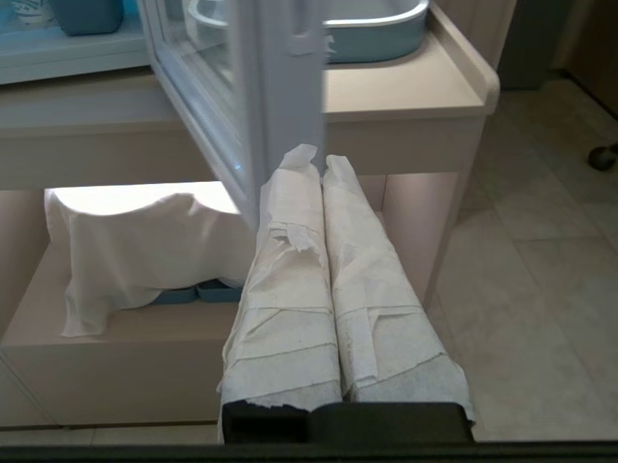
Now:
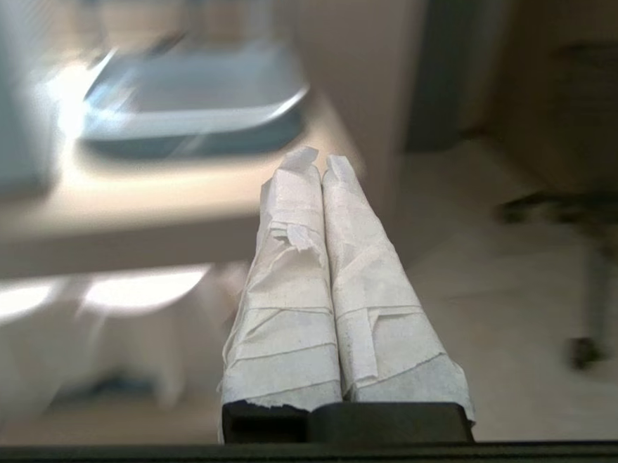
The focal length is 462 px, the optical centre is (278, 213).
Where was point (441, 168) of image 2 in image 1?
[526, 109]
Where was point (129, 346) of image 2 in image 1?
[232, 251]
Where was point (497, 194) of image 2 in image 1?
[586, 139]
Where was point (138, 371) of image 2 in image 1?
[236, 277]
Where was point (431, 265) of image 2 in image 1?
[510, 207]
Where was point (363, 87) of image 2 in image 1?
[468, 8]
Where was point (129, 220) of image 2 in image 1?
hidden
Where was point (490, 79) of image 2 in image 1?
[590, 13]
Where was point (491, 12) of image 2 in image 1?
out of view
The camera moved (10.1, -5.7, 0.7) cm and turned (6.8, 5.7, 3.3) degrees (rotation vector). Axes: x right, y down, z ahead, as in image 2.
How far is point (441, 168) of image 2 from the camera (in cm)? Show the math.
Same point in image 1: (526, 109)
Lens distortion: small
Without the rotation = (526, 109) rotated by (-6.8, -5.7, -3.3) degrees = (461, 157)
Parallax in x = 461 - 441 = 20 px
Pixels from centre = 461 - 278 = 183 px
Depth = (focal length * move right - pixels from centre * move ahead) / parallax = (462 * 10.1 - 183 * 0.7) / 20 = (4666.2 - 128.1) / 20 = 4538.1 / 20 = 226.9 cm
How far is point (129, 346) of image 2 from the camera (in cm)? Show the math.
Same point in image 1: (232, 251)
Lens distortion: small
Without the rotation = (232, 251) rotated by (-6.8, -5.7, -3.3) degrees = (188, 312)
Parallax in x = 188 - 129 = 59 px
Pixels from centre = 188 - 278 = -90 px
Depth = (focal length * move right - pixels from centre * move ahead) / parallax = (462 * 10.1 - (-90) * 0.7) / 59 = (4666.2 - (-63)) / 59 = 4729.2 / 59 = 80.2 cm
